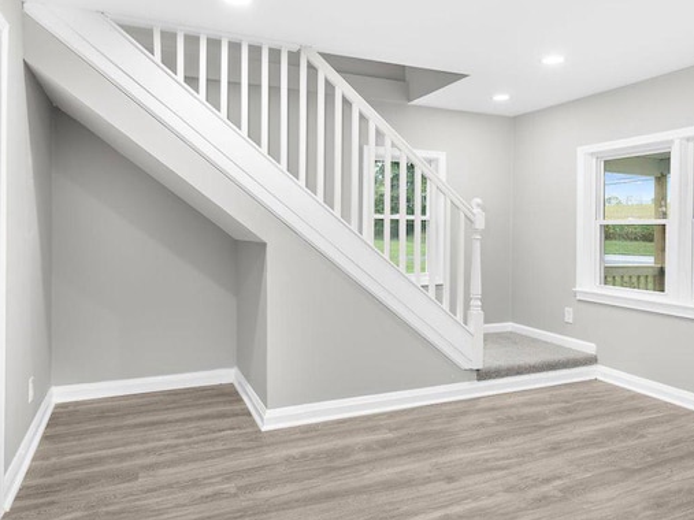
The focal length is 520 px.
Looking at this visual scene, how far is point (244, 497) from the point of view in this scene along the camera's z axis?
2438 millimetres

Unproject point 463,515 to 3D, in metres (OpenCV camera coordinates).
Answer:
(0.50, 1.10, 2.27)

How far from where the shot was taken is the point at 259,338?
342cm

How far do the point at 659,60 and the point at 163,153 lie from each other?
3.25 meters

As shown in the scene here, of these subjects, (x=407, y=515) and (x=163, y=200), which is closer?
(x=407, y=515)

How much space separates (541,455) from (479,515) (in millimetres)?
761

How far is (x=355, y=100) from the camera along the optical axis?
11.2 ft

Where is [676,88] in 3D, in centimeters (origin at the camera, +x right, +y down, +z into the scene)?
(235, -122, 357)

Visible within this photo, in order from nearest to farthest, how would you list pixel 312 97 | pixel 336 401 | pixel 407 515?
pixel 407 515 → pixel 336 401 → pixel 312 97

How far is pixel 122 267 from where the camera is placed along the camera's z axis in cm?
379

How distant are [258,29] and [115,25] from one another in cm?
77

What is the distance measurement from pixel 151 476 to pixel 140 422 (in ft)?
2.57

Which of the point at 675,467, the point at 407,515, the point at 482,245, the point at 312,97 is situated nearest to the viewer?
the point at 407,515

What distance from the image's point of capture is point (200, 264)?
401 cm

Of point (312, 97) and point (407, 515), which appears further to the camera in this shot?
point (312, 97)

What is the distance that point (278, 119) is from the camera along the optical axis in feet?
13.1

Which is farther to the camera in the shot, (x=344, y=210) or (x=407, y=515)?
(x=344, y=210)

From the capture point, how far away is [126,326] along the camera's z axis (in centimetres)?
383

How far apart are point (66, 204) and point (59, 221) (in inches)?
4.8

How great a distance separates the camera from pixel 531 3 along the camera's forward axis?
261 cm

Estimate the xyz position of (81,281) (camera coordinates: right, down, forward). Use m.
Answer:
(-1.85, 0.14, 3.70)

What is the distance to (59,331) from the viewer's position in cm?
367

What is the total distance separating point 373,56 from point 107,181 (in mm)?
2054
